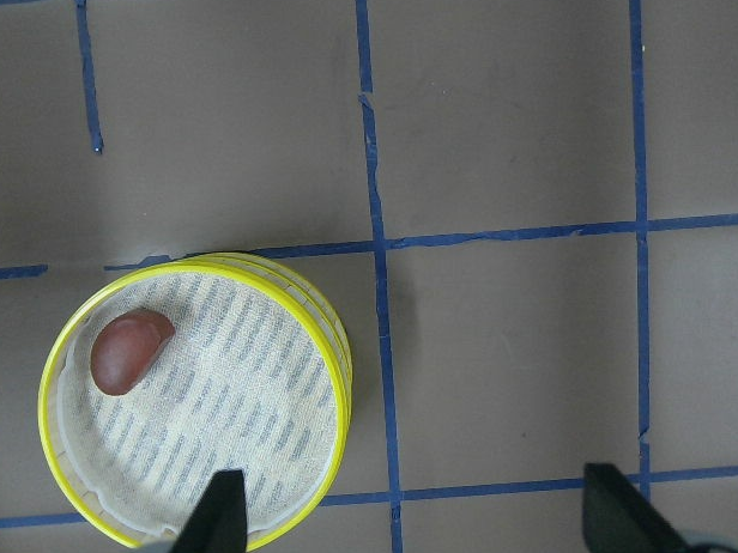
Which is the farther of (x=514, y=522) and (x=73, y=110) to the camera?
(x=514, y=522)

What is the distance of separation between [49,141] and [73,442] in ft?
0.863

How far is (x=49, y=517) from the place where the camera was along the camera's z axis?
0.531 metres

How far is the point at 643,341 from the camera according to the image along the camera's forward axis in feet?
1.676

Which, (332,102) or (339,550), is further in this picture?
(339,550)

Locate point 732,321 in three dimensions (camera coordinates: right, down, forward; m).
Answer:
(0.333, 0.041, 0.509)

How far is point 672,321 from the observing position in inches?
20.02

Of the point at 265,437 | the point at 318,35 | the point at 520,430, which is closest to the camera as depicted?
the point at 265,437

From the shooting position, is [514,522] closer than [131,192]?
No

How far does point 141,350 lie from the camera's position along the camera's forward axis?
39.3 cm

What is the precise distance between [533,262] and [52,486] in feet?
1.637

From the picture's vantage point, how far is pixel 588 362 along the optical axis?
51.3 cm

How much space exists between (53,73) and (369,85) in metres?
0.277

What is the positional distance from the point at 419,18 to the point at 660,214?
27.5cm

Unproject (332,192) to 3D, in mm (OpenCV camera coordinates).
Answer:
(-33, -75, 497)

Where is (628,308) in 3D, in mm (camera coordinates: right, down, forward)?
(236, 29, 508)

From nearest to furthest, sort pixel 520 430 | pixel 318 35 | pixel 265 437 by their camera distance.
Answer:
pixel 265 437 < pixel 318 35 < pixel 520 430

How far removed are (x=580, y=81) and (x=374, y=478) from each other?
40.4cm

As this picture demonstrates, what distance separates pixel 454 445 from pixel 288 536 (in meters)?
0.182

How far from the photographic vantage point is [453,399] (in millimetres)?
516

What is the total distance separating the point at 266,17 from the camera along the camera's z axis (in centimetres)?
48.1

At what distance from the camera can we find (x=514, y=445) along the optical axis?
521 mm

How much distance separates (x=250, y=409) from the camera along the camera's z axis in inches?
16.88
